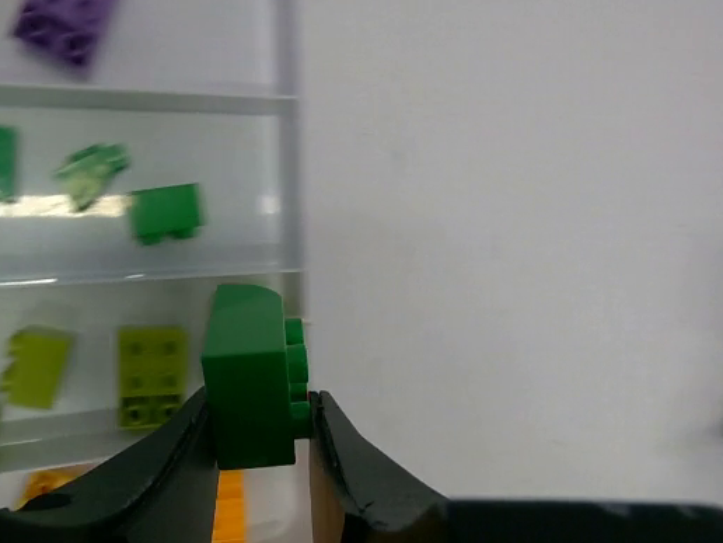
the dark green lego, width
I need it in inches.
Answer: 1.1 inches
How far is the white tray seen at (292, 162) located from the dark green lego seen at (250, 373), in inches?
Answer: 7.7 inches
